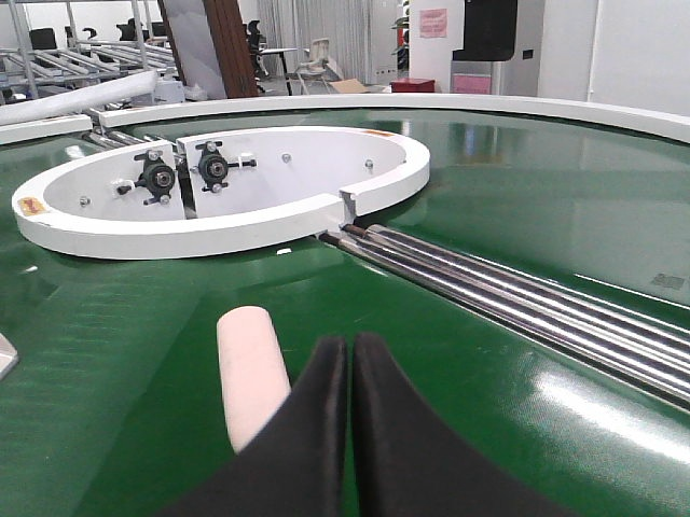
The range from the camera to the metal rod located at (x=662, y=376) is 15.1 in.
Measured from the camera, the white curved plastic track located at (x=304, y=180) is 44.6 in away.
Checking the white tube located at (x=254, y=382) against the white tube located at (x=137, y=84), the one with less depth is the white tube located at (x=254, y=382).
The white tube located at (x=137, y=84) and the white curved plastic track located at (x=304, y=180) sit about 43.0 in from each other.
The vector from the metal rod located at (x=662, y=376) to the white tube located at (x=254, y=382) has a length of 11.3 in.
